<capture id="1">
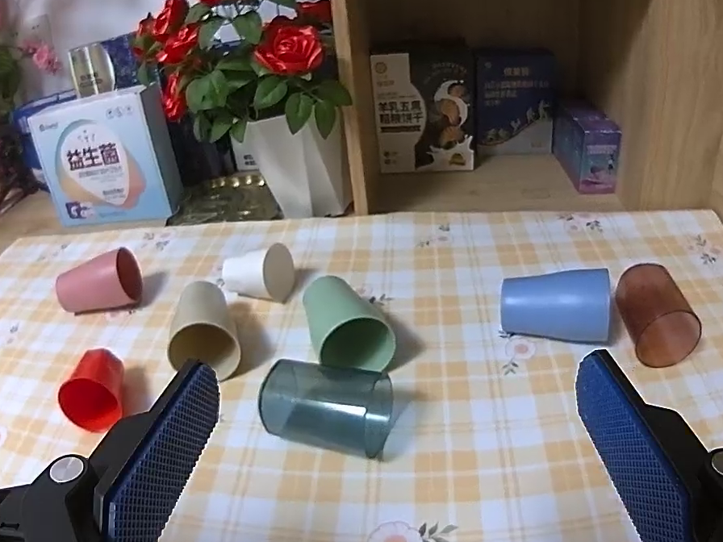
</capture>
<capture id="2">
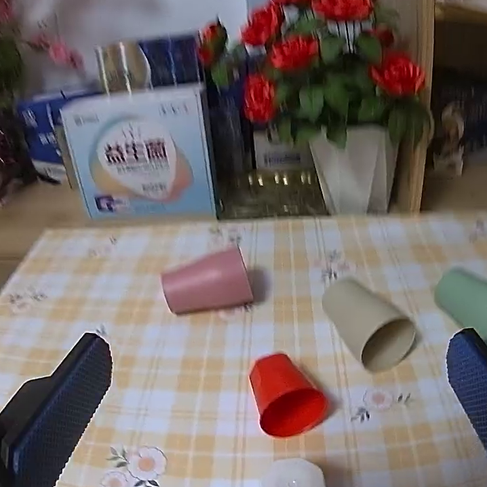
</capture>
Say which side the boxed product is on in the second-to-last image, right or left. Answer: Right.
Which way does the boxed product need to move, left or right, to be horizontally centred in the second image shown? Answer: Right.
